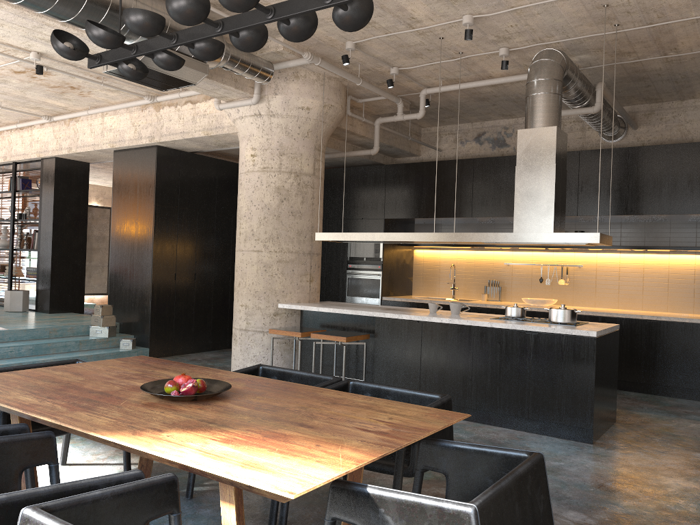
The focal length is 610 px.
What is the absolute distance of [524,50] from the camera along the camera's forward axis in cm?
650

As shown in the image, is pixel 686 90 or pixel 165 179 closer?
pixel 686 90

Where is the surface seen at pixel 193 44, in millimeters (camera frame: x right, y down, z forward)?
(-808, -1122, 3124)

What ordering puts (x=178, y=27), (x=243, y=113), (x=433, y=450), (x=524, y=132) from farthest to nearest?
(x=243, y=113) → (x=524, y=132) → (x=178, y=27) → (x=433, y=450)

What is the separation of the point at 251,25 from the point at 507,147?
7328 mm

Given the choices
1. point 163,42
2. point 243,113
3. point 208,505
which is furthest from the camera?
point 243,113

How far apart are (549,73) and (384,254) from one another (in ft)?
14.3

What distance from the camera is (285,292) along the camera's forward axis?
718cm

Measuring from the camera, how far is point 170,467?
4.15 metres

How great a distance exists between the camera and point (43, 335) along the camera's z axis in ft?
26.2

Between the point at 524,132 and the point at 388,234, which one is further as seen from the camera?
the point at 388,234

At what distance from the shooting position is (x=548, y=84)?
569 cm

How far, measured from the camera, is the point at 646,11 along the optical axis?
5.43 metres

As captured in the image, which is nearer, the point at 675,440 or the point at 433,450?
the point at 433,450

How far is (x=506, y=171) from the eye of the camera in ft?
27.5

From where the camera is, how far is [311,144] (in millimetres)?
7332

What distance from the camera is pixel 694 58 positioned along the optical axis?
6.54 m

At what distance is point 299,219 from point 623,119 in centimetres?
481

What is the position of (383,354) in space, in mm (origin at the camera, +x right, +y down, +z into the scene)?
(347, 944, 6224)

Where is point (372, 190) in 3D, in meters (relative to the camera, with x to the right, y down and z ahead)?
(0.36, -1.14, 9.60)

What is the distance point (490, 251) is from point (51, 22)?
22.2 feet

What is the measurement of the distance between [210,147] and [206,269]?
193cm

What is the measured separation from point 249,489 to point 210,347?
7891 mm
